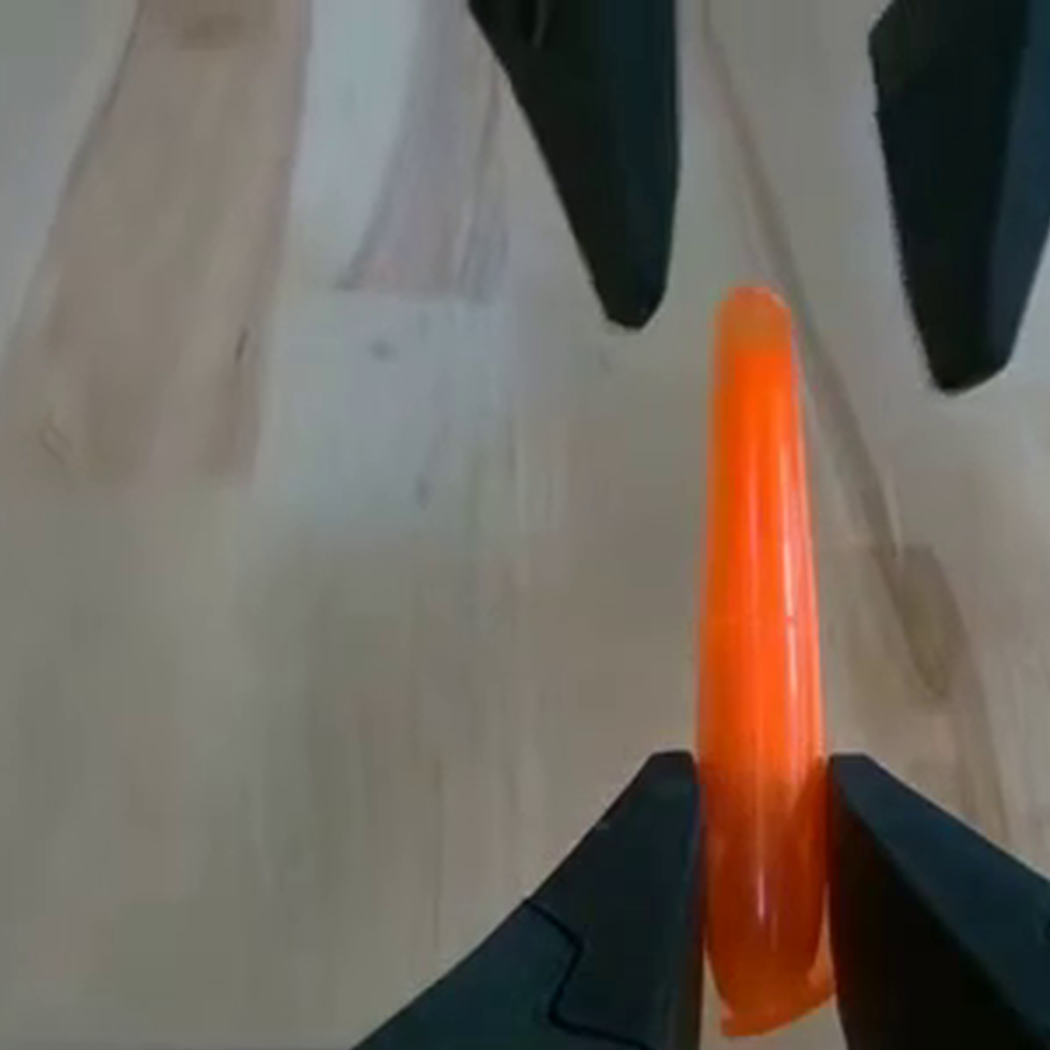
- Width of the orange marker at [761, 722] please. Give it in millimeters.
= 12
